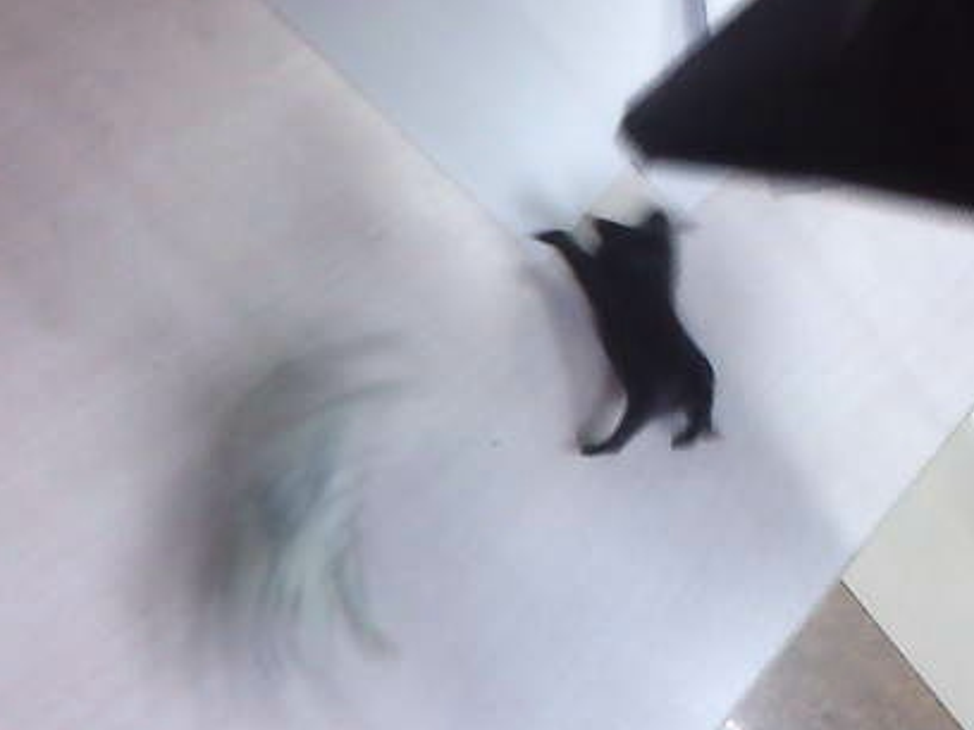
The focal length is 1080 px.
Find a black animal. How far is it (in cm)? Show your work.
Pixel: (626, 277)
Edges: (606, 220), (649, 419)
Apparent span = sqrt((649 - 606)^2 + (419 - 220)^2) = 204 px
Actual span: about 4.9 cm
Depth = focal length * actual span / apparent span = 1080 * 4.9 / 204 = 25.9 cm
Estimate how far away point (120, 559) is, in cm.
20.2
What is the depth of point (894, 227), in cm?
29.9
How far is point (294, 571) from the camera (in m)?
0.215
